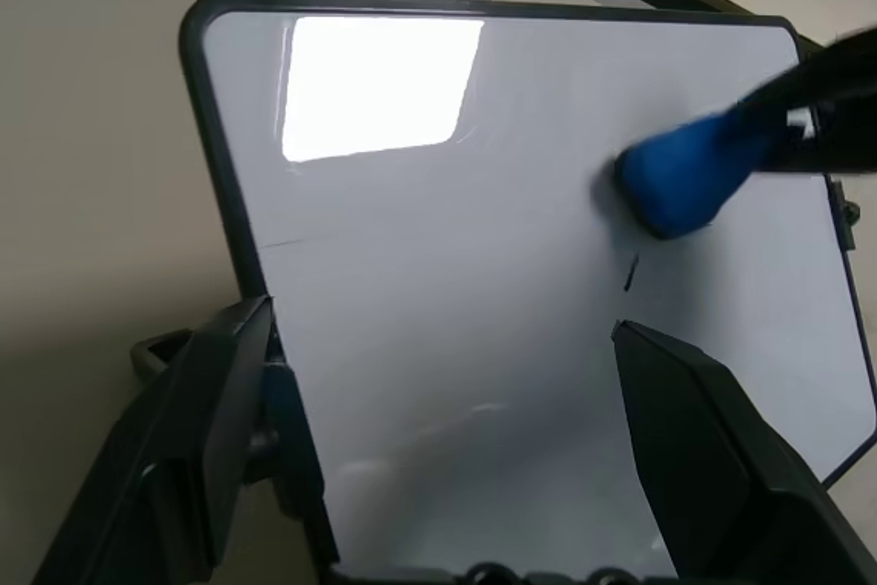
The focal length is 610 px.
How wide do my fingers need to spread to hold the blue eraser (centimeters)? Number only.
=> 2.7
